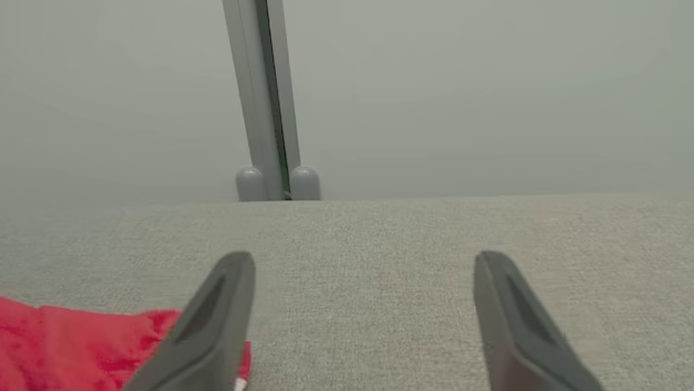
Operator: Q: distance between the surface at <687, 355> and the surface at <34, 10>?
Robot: Around 73.7 centimetres.
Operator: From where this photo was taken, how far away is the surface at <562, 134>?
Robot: Roughly 70.1 centimetres.
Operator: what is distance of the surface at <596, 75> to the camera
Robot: 66.0 centimetres.
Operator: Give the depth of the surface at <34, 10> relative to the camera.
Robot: Somewhere near 66.0 centimetres.
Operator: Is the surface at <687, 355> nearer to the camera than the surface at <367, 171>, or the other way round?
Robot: The surface at <687, 355>, it seems.
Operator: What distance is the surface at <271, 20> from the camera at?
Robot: It's 65.6 centimetres away.
